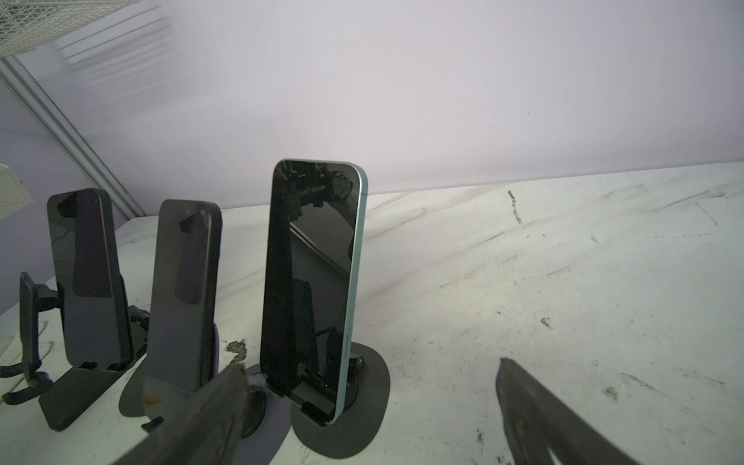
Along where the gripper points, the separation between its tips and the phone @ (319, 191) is 8.3 centimeters.
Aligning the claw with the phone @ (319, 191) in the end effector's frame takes 3.0 centimeters to the left and 3.7 centimeters up.
